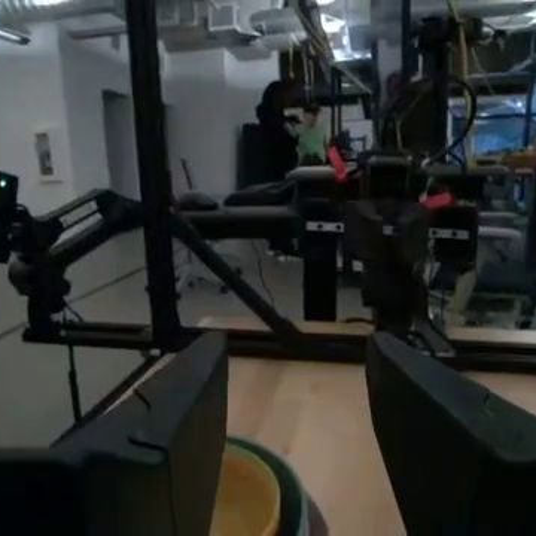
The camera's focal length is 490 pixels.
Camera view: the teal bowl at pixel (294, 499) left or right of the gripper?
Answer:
right
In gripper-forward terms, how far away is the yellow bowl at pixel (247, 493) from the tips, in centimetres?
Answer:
16 centimetres
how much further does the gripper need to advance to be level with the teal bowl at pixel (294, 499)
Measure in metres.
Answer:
0.14 metres
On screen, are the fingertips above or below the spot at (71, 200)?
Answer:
below
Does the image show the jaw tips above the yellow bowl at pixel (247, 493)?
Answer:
yes
